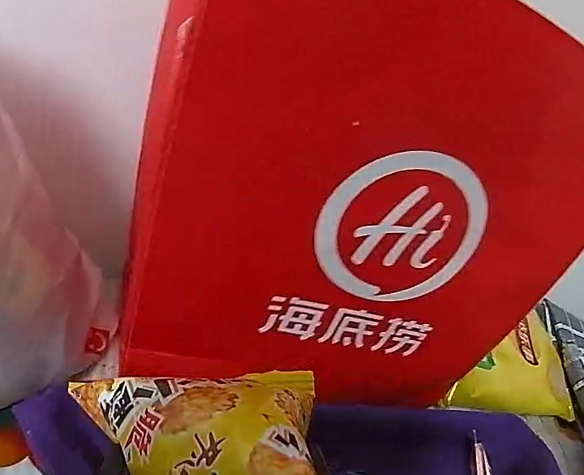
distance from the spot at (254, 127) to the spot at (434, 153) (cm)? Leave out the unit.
7.5
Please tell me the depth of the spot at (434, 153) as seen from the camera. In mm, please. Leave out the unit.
200
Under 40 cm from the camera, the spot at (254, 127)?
yep
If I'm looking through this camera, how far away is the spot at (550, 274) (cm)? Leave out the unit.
25.7
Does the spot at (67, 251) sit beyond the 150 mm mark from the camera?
yep
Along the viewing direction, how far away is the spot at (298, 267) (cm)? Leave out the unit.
22.8
